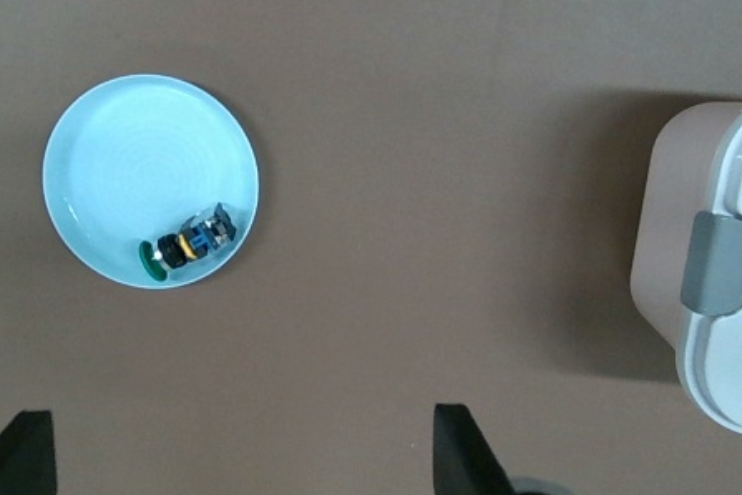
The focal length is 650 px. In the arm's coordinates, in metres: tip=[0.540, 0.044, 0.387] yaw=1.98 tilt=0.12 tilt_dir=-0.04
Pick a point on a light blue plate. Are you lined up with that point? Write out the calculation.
Light blue plate: at (145, 151)
Where the gripper would land: (300, 159)
Gap right in the image ≈ -0.134 m
Gap up in the image ≈ 0.008 m
Image right, in the arm's axes = (cos(yaw), sin(yaw)) = (cos(1.98), sin(1.98)) = (-0.398, 0.917)
Image up, in the arm's axes = (-sin(yaw), cos(yaw)) = (-0.917, -0.398)
Move = gap right × image right + gap up × image up = -0.134 × (-0.398, 0.917) + 0.008 × (-0.917, -0.398) = (0.046, -0.126) m
Goal = tip + move = (0.540, 0.044) + (0.046, -0.126) = (0.586, -0.082) m
Length of the move = √(0.046² + (-0.126)²) = 0.134 m
Lined up (within 0.02 m)? 0.134 ≥ 0.02, so no
